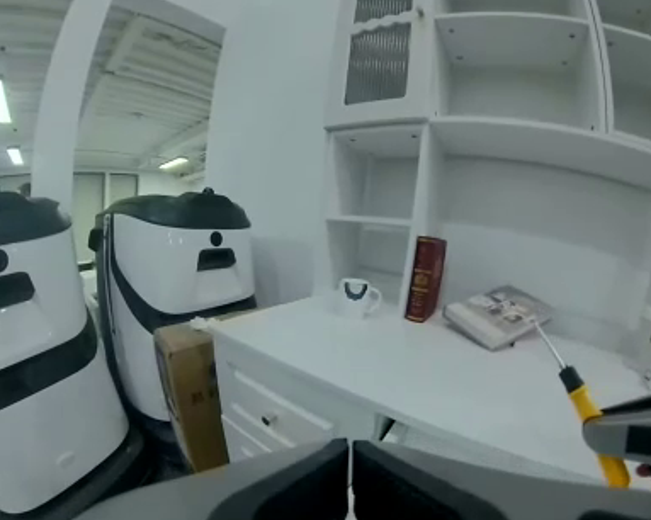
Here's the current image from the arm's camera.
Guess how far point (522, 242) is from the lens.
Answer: 66.4 cm
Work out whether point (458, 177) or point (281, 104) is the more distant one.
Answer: point (281, 104)
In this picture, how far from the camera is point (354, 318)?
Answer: 62.6 cm
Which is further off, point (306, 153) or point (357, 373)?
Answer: point (306, 153)
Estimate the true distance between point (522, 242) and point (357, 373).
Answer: 66.7 cm
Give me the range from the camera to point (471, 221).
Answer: 75.6 cm
